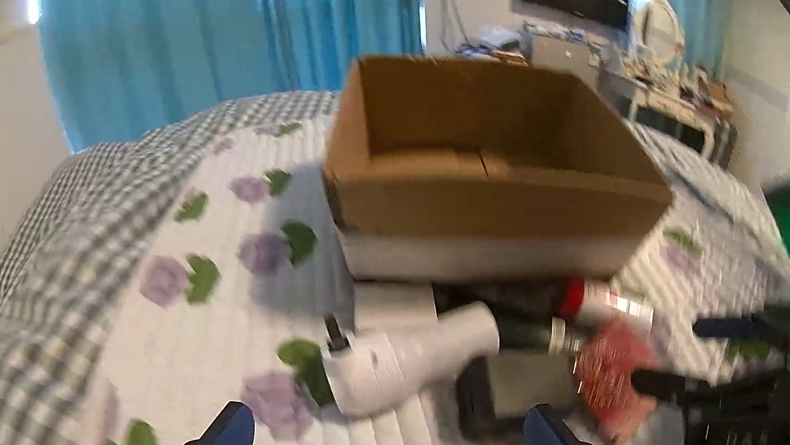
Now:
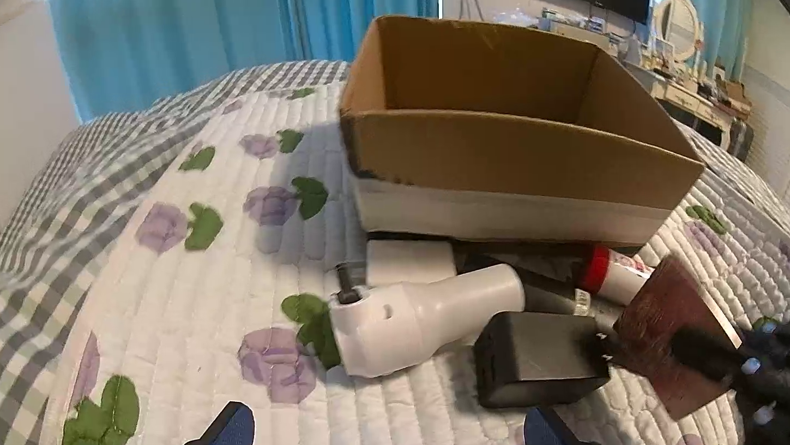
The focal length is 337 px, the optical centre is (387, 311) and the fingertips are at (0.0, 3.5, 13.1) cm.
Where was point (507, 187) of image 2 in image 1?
[482, 234]
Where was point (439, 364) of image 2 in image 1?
[423, 399]
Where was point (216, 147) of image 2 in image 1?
[208, 194]
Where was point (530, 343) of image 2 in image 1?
[504, 382]
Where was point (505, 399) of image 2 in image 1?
[483, 429]
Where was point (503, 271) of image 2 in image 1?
[480, 314]
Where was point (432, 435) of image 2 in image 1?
out of view
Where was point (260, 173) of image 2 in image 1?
[251, 220]
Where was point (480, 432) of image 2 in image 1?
out of view
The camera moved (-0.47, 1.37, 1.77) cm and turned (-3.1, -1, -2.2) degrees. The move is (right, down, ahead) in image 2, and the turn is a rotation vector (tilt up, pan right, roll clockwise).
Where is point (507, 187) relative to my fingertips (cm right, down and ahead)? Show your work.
Match in image 1: (482, 234)
Lens distortion: too large to triangulate
Depth ≈ 15.5 cm
Right of the camera ≈ 6.1 cm
Down from the camera ≈ -6.3 cm
Offset = (right, down, depth) − fingertips = (6.1, -6.3, 15.5) − (0.0, 3.5, 13.1) = (6.1, -9.8, 2.4) cm
Between the fingers? no
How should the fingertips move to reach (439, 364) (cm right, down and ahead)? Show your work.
Match in image 1: (423, 399)
Lens distortion: too large to triangulate
Depth ≈ 17.0 cm
Right of the camera = (x − centre x) × depth ÷ focal length = (439 − 387) × 17.0 ÷ 337 = 2.6 cm
Down from the camera = (y − centre y) × depth ÷ focal length = (364 − 311) × 17.0 ÷ 337 = 2.7 cm
Offset = (right, down, depth) − fingertips = (2.6, 2.7, 17.0) − (0.0, 3.5, 13.1) = (2.6, -0.8, 3.9) cm
Between the fingers? no
